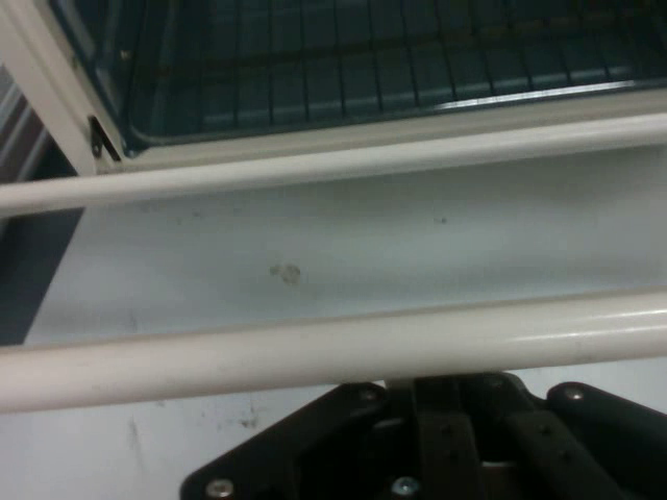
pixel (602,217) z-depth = 39.8 cm
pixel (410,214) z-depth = 41.5 cm
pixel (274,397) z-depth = 35.9 cm
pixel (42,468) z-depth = 35.1 cm
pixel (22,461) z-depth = 35.3 cm
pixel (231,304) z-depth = 39.1 cm
